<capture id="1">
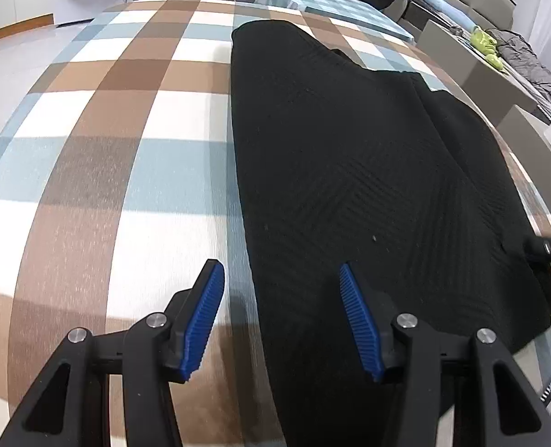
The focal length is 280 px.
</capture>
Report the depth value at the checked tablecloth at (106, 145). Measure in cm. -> ~19.2 centimetres.
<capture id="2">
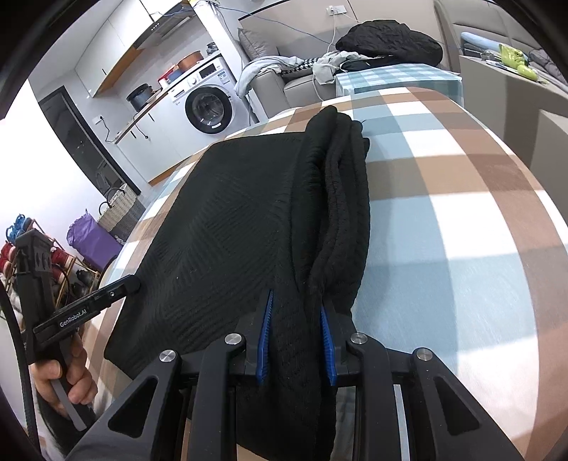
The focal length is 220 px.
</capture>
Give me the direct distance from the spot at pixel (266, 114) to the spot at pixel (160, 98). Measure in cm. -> ~120.2 centimetres.
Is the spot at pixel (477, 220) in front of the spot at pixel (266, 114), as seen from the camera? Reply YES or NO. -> YES.
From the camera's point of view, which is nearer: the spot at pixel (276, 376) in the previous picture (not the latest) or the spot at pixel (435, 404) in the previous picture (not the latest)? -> The spot at pixel (435, 404) in the previous picture (not the latest).
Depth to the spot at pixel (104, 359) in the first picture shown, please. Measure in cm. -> ~6.5 centimetres.
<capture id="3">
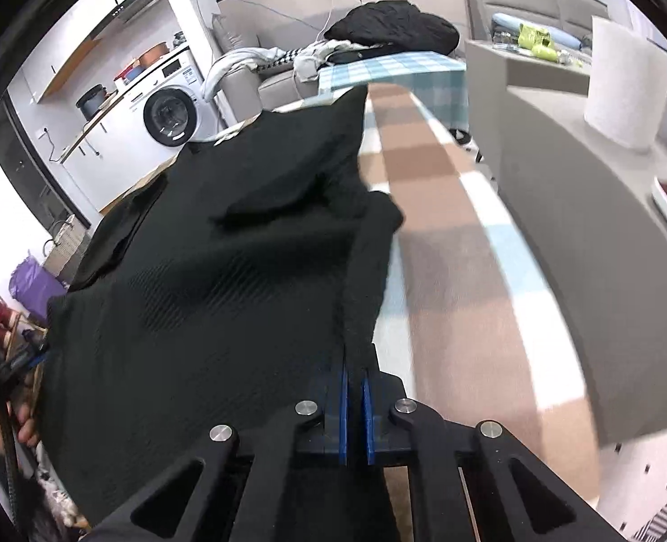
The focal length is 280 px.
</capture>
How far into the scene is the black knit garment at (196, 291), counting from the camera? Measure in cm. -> ~18.7 centimetres.
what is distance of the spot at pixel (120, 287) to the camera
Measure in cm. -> ~22.1 centimetres.
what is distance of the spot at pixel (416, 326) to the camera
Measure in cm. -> ~16.0 centimetres.
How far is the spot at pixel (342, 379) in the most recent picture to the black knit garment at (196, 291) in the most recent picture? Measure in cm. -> ~14.4 centimetres.
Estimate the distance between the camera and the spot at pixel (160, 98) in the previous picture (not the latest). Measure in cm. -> ~151.4 centimetres.
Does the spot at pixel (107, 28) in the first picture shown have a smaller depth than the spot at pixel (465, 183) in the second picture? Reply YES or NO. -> NO.
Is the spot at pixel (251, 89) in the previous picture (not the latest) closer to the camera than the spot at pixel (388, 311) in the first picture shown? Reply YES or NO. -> NO.
